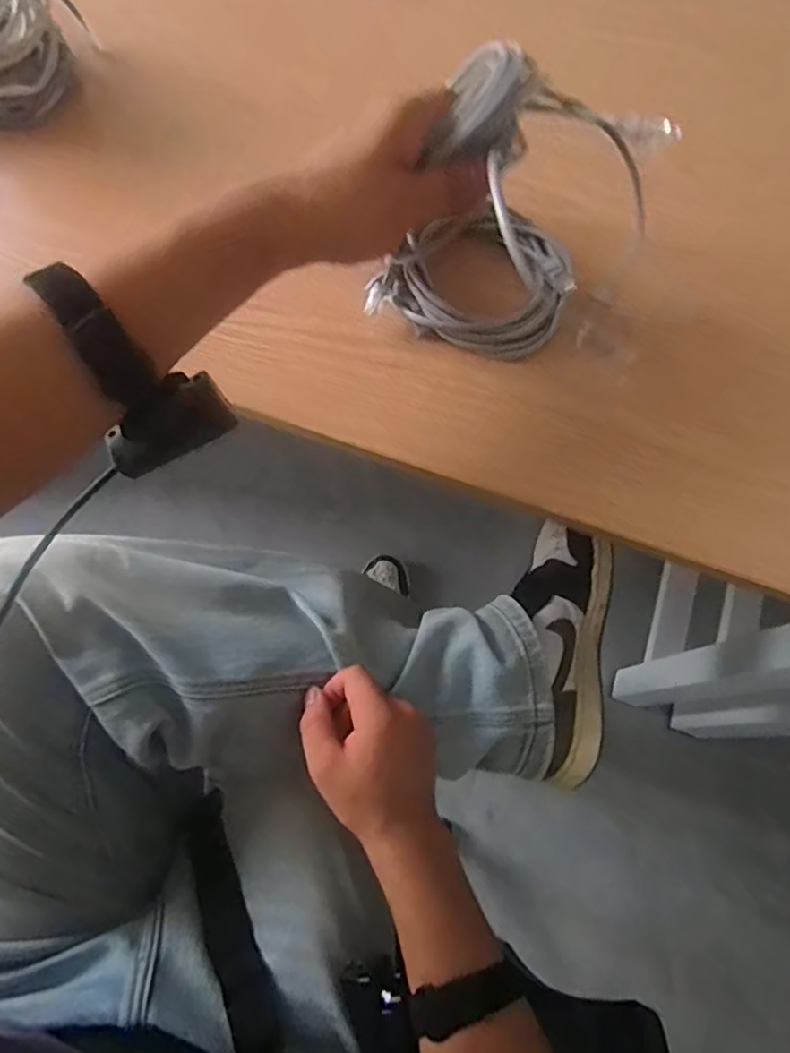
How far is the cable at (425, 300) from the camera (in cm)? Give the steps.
Edges: (388, 261), (555, 332)
True size ~ 12.7 cm
Apparent size = sqrt((555 - 388)**2 + (332 - 261)**2) = 181 px
Focal length ~ 600 px
Depth = focal length * true size / apparent size = 600 * 12.7 / 181 = 42.1 cm
